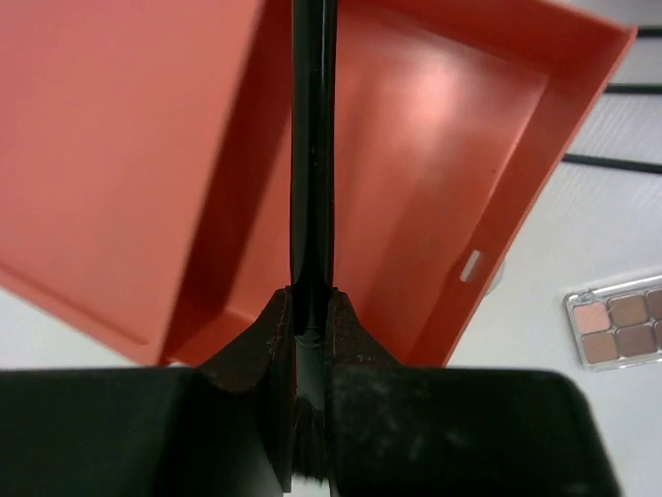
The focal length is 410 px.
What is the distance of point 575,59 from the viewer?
14.5 cm

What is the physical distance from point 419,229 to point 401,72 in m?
0.07

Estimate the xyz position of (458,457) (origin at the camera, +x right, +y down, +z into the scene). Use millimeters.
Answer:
(9, 15, 30)

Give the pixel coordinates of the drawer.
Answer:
(435, 186)

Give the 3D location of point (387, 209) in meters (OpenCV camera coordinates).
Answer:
(0.026, -0.020, 0.203)

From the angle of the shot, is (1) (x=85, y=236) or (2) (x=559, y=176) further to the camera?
(2) (x=559, y=176)

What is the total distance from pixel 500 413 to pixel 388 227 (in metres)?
0.18

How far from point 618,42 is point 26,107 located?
217mm

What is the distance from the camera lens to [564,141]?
0.13 meters

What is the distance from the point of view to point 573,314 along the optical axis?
263 millimetres

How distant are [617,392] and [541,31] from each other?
0.24 m

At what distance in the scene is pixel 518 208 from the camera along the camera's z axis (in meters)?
0.15

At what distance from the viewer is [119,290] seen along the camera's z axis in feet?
0.57

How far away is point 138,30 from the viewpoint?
0.478 ft

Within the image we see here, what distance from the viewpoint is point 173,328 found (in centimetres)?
17.6

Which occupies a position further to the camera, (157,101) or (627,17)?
(627,17)

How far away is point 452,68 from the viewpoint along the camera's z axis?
18.1 cm

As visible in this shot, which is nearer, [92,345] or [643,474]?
[643,474]
